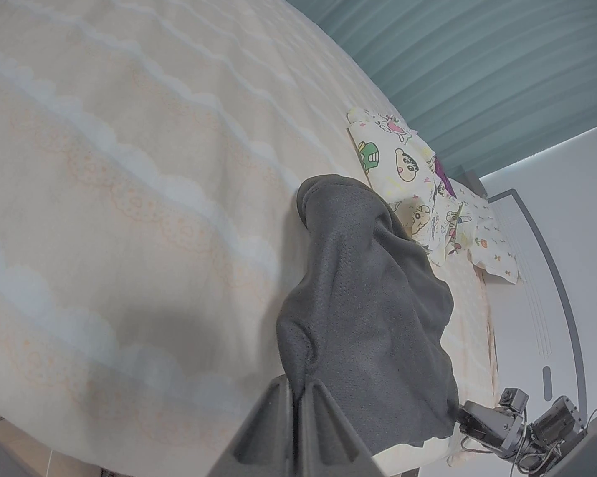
<question>Find the distance between point 484,192 and the camera. No need to be exact.</question>
<answer>~129 cm</answer>
<question>Which is nearer to the camera, would you say: point 264,190 or point 117,198?</question>
<answer>Point 117,198</answer>
<question>What's the z-distance of point 244,343 from the camera? No need to be exact.</question>
<answer>~9 cm</answer>
<question>Camera distance of point 179,293? No need to be exact.</question>
<answer>~8 cm</answer>
